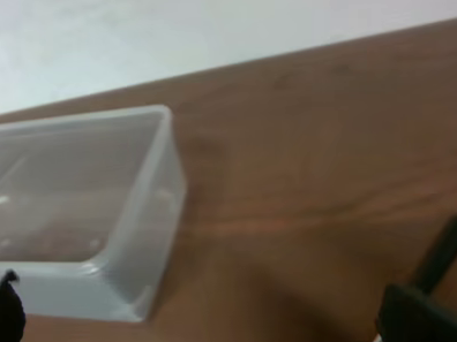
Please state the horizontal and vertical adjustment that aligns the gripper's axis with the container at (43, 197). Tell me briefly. Go 7.6 inches to the left and 5.6 inches down.
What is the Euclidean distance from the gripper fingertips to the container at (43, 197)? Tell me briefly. Distance from the fingertips to the container at (43, 197): 16.3 inches.
